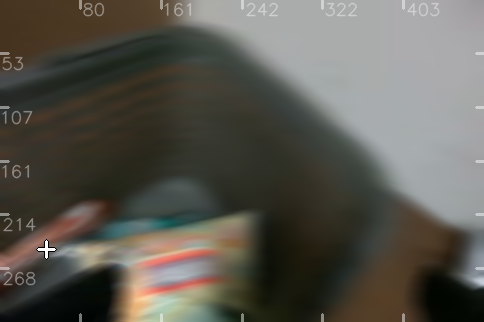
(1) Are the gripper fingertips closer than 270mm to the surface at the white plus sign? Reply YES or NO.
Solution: NO.
